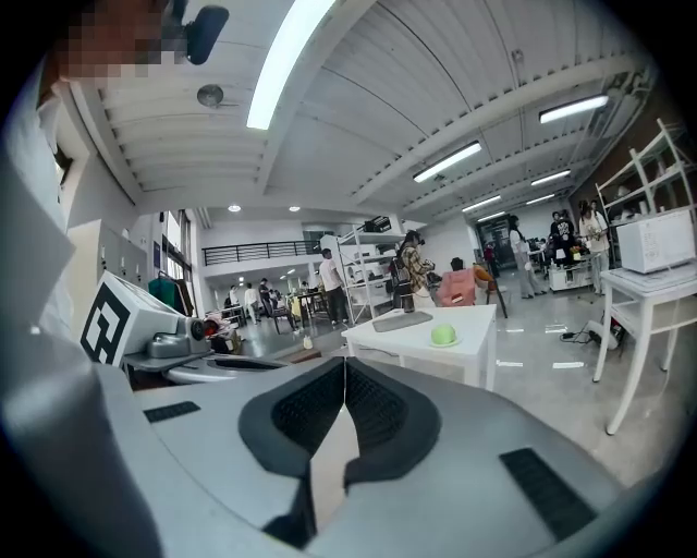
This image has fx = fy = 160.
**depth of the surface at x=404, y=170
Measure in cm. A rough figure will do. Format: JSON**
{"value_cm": 241}

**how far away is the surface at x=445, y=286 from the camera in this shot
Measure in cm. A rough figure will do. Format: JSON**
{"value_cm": 278}

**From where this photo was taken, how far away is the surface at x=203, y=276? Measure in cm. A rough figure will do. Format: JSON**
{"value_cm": 554}

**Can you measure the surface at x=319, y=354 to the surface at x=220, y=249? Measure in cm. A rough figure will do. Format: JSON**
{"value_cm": 696}

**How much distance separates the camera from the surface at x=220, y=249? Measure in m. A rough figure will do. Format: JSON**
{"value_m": 6.19}

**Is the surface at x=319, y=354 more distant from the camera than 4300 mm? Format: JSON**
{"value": false}

